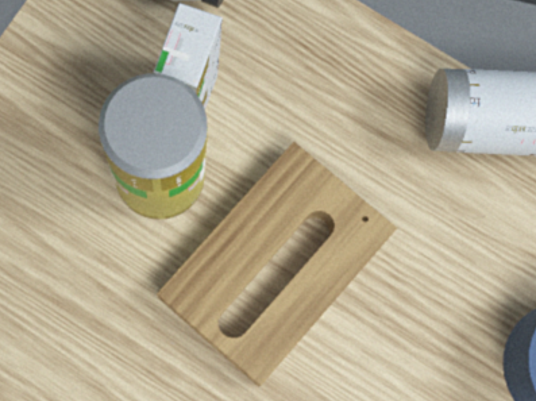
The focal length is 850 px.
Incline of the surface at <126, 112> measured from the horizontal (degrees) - 0 degrees
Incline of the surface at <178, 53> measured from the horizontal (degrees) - 0 degrees
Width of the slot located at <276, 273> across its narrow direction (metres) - 0.022 m
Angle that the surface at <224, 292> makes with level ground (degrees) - 1 degree
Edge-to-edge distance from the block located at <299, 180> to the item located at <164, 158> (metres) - 0.026 m
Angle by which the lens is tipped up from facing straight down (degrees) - 15 degrees
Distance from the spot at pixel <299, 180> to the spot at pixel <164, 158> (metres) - 0.136 m
